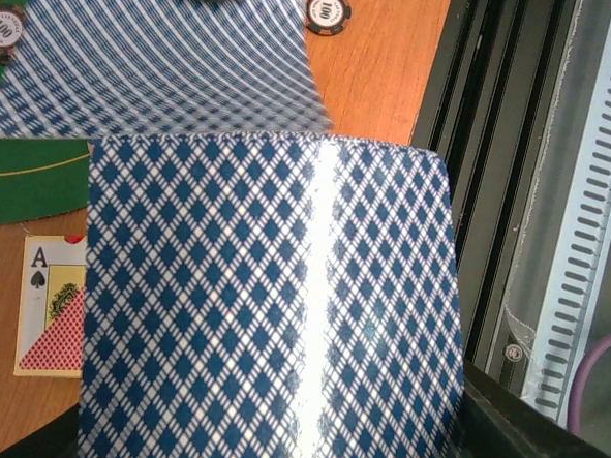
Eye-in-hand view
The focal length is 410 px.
> If you measured from the camera, would pixel (490, 44) or pixel (213, 78) be closer?
pixel (213, 78)
> Tell me the distance from the viewpoint to pixel (511, 221). (Unit: cm)
31.4 centimeters
> How distant is pixel (511, 221) from pixel (360, 435), in cm?
30.1 centimeters
> What distance is pixel (70, 309) from the camera at, in cm?
26.2 centimeters
> 4.5 centimeters: is pixel (193, 208) farther than that from the camera?
yes
> Under 10 centimeters from the camera, pixel (357, 363)?
yes
> camera to pixel (360, 435) distance pls
(Unit: cm)
5.6 centimeters
